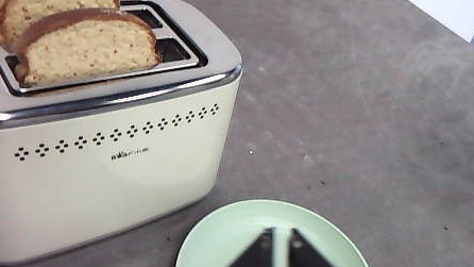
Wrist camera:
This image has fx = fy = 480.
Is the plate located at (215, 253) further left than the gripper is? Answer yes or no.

yes

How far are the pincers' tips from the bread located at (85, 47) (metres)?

0.286 m

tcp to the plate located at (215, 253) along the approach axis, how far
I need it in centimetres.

31.1 cm

